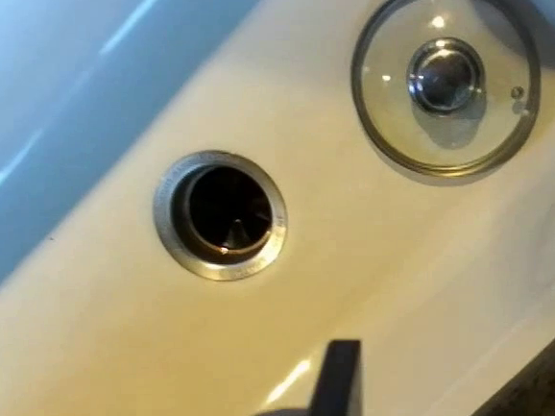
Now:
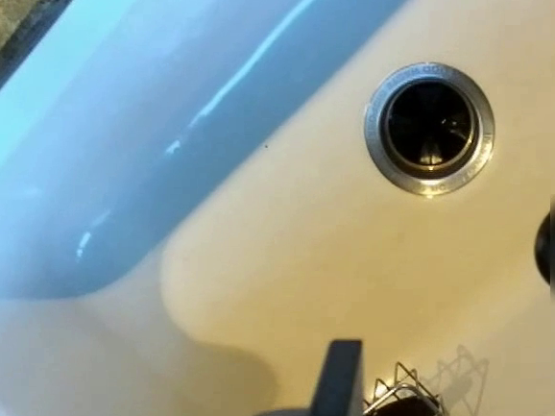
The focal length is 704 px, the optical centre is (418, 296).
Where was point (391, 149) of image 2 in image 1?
[192, 235]
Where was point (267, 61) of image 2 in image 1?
[40, 156]
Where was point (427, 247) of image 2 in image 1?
[231, 332]
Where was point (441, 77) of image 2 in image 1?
[229, 163]
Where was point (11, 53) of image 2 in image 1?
out of view
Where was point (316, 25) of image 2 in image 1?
[88, 119]
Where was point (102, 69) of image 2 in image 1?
out of view
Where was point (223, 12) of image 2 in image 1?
out of view
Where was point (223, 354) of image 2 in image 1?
out of view
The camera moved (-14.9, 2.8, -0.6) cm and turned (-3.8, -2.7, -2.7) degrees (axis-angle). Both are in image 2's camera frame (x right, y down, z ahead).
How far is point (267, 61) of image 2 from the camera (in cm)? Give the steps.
Match in image 1: (40, 156)
Lens distortion: small
Corrected for the turn = (40, 156) rotated by (3.8, 2.7, 2.7) degrees = (84, 94)
Disparity in x = 84 - 267 = -183 px
Pixels from centre = 84 - 418 = -334 px
Depth = (focal length * move right - pixels from centre * move ahead) / disparity = (704 * (-14.9) - (-334) * (-0.6)) / (-183) = (-10489.6 - 200.4) / (-183) = -10690 / (-183) = 58.4 cm
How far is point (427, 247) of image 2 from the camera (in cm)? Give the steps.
Match in image 1: (231, 332)
Lens distortion: small
Corrected for the turn = (231, 332) rotated by (3.8, 2.7, 2.7) degrees = (266, 277)
Disparity in x = 266 - 427 = -161 px
Pixels from centre = 266 - 418 = -152 px
Depth = (focal length * move right - pixels from centre * move ahead) / disparity = (704 * (-14.9) - (-152) * (-0.6)) / (-161) = (-10489.6 - 91.2) / (-161) = -10580.8 / (-161) = 65.7 cm
